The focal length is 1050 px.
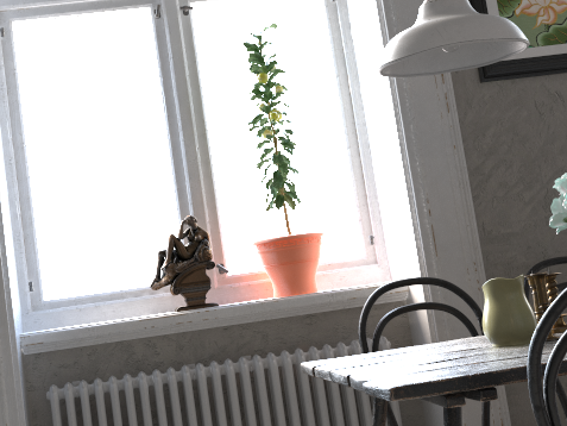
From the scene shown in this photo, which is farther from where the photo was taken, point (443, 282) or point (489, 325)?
point (443, 282)

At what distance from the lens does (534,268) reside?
3466 millimetres

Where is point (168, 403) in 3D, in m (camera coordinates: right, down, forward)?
(-0.39, 0.65, 3.61)

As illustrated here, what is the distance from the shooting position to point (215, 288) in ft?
12.6

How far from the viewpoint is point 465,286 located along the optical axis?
3.58 metres

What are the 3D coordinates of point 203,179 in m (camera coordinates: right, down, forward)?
(-0.30, -0.13, 3.88)

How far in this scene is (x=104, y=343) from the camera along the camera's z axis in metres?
3.57

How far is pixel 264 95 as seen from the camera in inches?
149

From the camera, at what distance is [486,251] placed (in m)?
3.63

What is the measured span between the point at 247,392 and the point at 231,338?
8.2 inches

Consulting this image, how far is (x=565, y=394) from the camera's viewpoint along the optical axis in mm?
3330

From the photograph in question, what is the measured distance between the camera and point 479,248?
3.59m

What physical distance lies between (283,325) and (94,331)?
66 cm

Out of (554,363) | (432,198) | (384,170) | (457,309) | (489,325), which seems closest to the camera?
(554,363)

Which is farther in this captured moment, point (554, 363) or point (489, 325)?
point (489, 325)

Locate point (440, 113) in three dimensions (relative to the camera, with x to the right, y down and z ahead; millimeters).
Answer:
(531, -339, 3613)

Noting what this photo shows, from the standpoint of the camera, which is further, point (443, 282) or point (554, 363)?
point (443, 282)

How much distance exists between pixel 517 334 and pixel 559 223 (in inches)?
11.6

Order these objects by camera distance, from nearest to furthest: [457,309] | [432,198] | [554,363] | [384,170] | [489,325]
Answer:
1. [554,363]
2. [489,325]
3. [457,309]
4. [432,198]
5. [384,170]

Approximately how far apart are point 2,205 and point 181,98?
2.65 feet

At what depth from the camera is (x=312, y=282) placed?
372 centimetres

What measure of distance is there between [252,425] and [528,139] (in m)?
1.35

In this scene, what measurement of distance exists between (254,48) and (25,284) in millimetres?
1185
